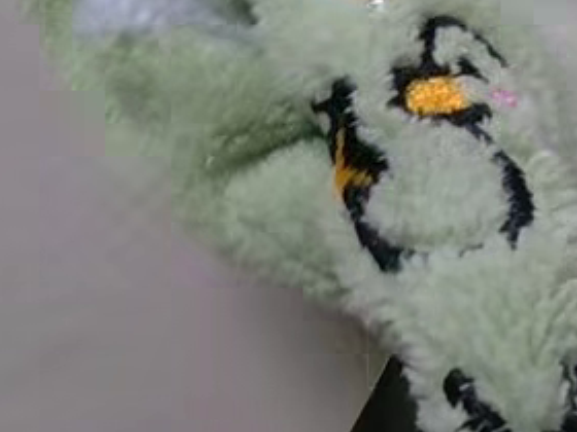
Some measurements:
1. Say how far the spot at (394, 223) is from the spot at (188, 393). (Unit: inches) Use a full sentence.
The Euclidean distance from the spot at (394, 223) to the spot at (188, 393) measures 3.9 in.
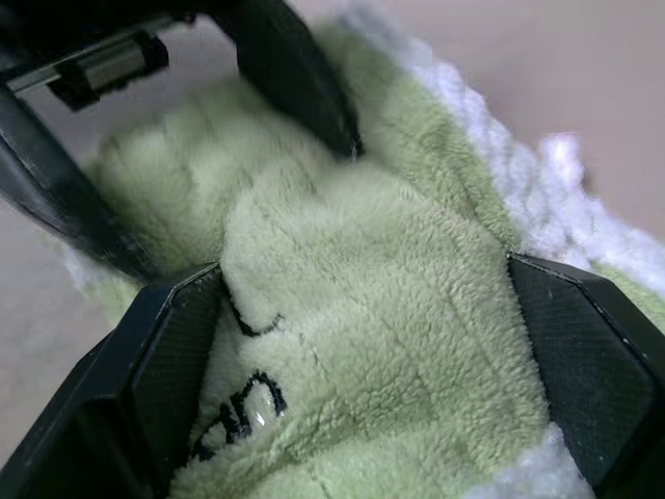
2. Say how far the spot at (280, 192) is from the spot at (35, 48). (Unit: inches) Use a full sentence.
The Euclidean distance from the spot at (280, 192) to the spot at (35, 48) measures 2.9 in.
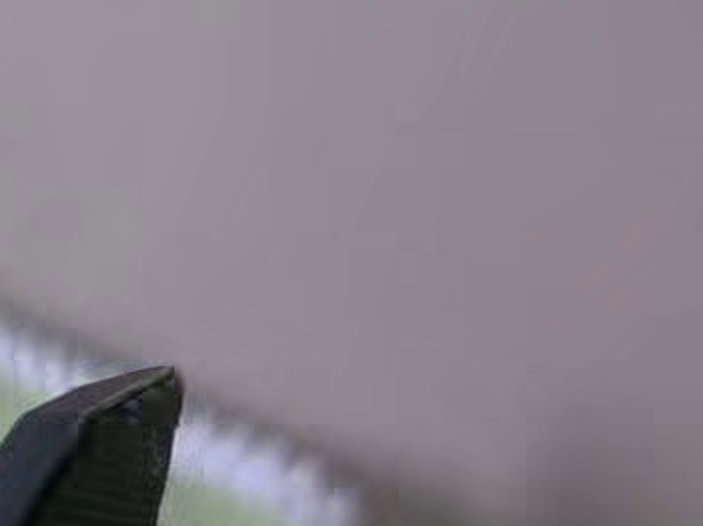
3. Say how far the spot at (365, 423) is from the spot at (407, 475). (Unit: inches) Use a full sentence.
The Euclidean distance from the spot at (365, 423) to the spot at (407, 475) measures 0.6 in.
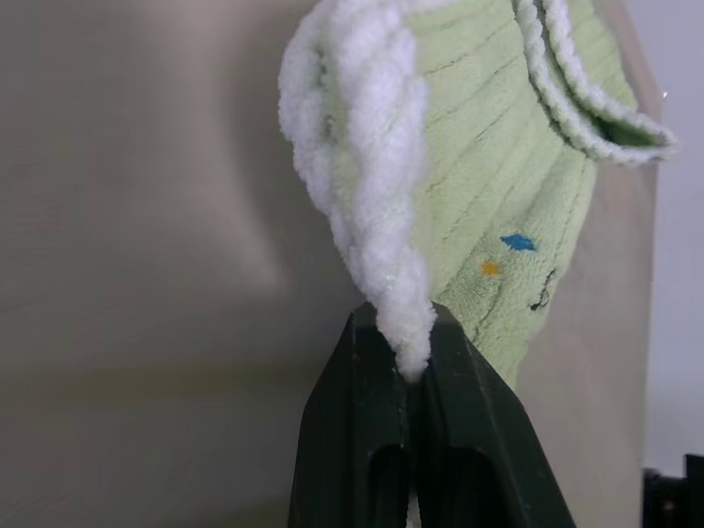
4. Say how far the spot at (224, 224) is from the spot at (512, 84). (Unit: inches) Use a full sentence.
The Euclidean distance from the spot at (224, 224) to the spot at (512, 84) measures 5.0 in.
